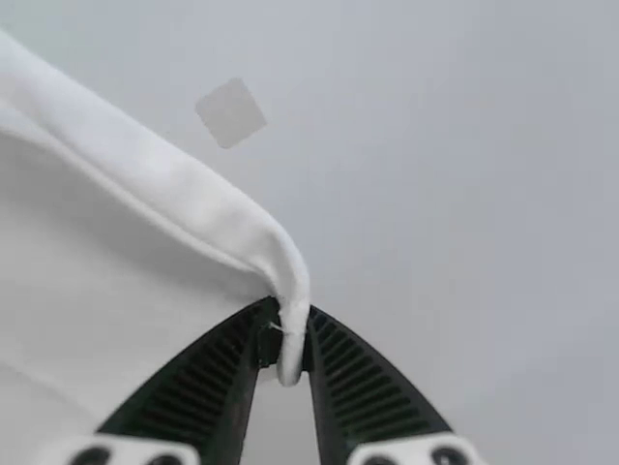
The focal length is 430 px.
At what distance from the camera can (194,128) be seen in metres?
0.216
